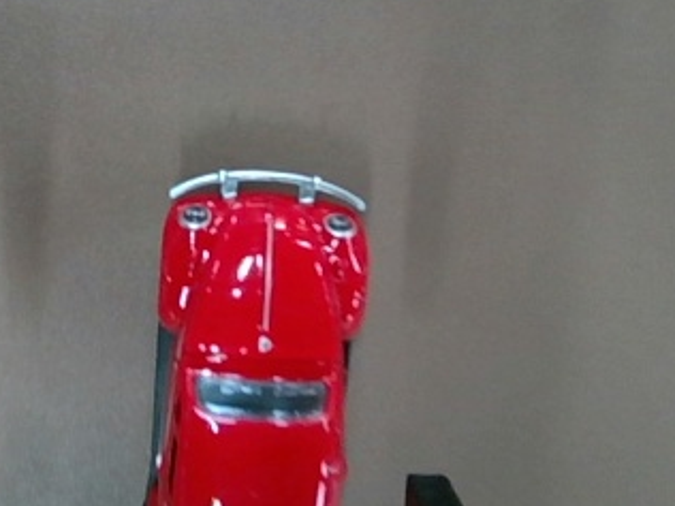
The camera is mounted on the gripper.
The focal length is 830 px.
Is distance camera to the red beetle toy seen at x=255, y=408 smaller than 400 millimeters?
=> Yes
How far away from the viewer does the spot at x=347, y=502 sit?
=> 215 millimeters
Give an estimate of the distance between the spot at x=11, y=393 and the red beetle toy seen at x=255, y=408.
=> 67 millimeters
